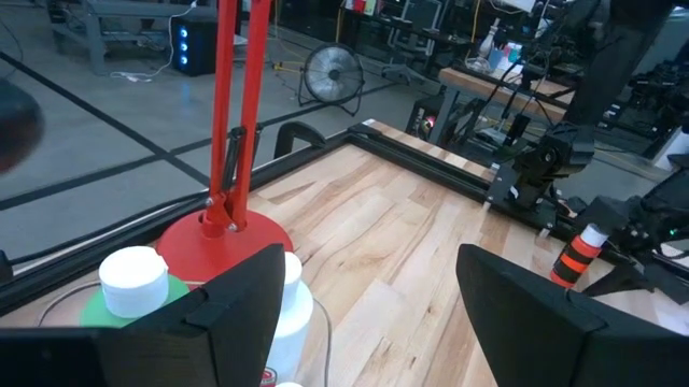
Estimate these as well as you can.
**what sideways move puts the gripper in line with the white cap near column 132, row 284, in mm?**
106 mm to the left

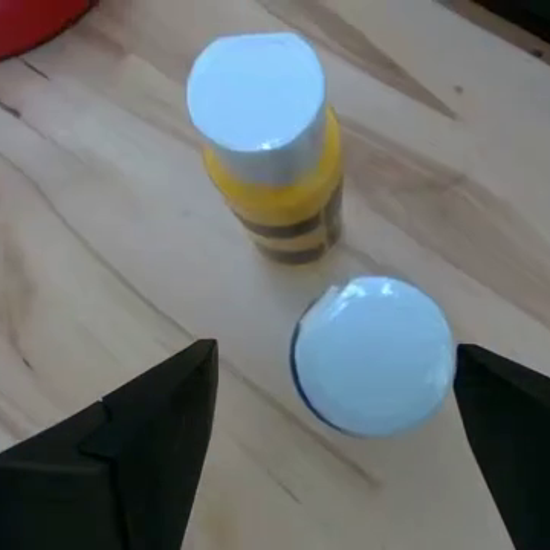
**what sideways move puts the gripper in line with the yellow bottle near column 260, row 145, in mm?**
17 mm to the left

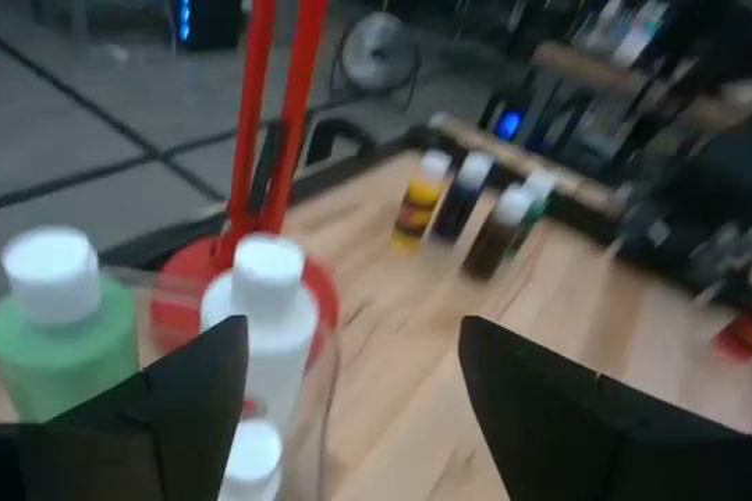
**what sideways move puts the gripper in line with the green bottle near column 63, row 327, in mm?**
101 mm to the left

